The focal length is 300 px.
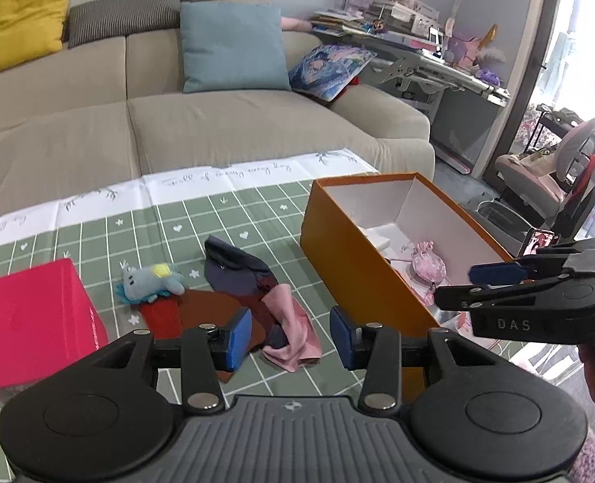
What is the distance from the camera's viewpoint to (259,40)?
100.5cm

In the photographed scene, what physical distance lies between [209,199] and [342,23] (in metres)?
1.264

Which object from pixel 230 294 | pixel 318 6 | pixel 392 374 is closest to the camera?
pixel 392 374

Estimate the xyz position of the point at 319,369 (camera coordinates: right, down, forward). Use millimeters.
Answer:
(25, 143, 313)

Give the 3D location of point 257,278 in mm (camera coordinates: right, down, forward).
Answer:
(-51, 49, 385)

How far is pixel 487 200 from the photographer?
57.26 inches

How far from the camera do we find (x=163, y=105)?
825 mm

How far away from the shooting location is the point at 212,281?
377mm

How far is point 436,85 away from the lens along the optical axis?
4.713ft

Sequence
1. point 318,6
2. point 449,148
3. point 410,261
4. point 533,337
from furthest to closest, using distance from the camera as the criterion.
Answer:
point 449,148
point 318,6
point 410,261
point 533,337

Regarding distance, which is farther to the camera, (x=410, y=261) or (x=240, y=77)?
(x=240, y=77)

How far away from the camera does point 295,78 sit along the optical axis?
44.73 inches

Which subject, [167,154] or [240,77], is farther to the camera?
[240,77]

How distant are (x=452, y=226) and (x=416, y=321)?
230mm

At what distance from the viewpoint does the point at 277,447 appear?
45 millimetres

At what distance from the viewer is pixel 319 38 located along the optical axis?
131.5 centimetres

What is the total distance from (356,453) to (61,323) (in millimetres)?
236

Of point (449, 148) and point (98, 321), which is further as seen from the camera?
point (449, 148)

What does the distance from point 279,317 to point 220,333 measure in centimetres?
21.8

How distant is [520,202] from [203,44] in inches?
77.55

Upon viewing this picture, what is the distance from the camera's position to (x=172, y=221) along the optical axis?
0.454m

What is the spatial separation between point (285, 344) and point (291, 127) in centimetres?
66.4

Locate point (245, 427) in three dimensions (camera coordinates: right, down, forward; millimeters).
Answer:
(-10, 36, 50)
